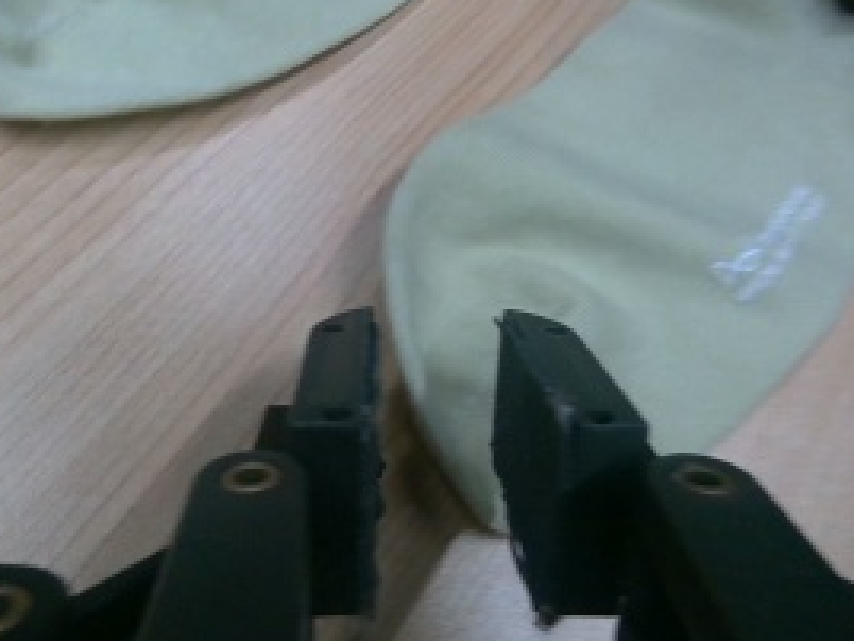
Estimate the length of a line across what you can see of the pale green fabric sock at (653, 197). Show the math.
True size ≈ 7.7 cm
Opposite edges: (543, 87), (804, 349)
Size in the image = √((804 − 543)² + (349 − 87)²) = 370 px
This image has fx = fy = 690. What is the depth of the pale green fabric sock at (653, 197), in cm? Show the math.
Depth = focal length × true size ÷ size in the image = 690 × 7.7 ÷ 370 = 14.4 cm
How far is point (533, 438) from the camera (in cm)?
8.1
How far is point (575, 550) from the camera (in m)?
0.076
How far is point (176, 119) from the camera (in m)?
0.136
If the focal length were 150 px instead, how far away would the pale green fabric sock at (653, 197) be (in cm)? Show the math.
Depth = focal length × true size ÷ size in the image = 150 × 7.7 ÷ 370 = 3.1 cm
